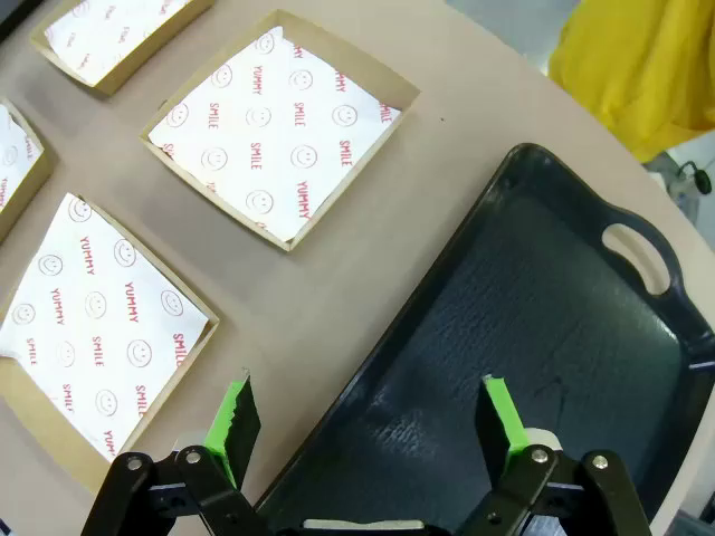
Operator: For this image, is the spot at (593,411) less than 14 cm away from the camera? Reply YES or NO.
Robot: NO
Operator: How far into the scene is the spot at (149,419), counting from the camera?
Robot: 22.7 cm
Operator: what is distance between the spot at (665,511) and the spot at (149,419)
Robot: 45.3 cm
